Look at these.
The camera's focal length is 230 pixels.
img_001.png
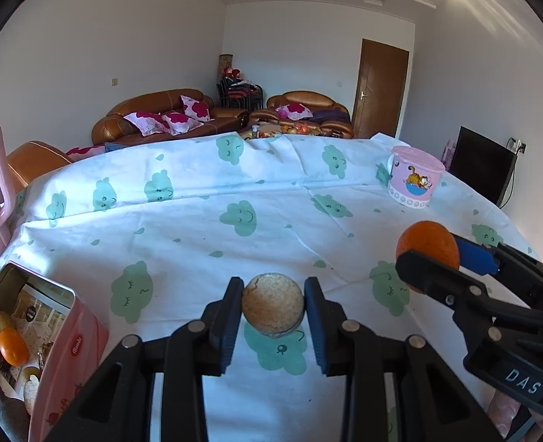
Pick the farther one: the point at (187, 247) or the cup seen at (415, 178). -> the cup seen at (415, 178)
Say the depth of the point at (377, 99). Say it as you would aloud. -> three hundred thirty-five centimetres
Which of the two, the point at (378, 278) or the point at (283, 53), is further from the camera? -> the point at (283, 53)
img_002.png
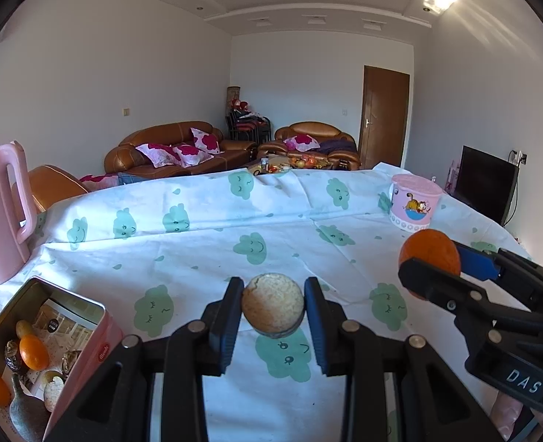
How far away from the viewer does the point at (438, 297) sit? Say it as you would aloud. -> eight centimetres
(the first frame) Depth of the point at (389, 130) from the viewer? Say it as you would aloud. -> three hundred fifty-eight centimetres
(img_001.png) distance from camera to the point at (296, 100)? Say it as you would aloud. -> three hundred thirty-two centimetres
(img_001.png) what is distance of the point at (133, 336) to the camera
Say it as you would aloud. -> six centimetres
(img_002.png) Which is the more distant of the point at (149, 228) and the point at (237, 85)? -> the point at (237, 85)
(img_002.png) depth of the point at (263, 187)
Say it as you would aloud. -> thirty-eight centimetres
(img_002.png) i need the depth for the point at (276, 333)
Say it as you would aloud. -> ten centimetres
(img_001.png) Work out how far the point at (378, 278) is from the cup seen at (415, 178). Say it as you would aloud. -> twenty-one centimetres
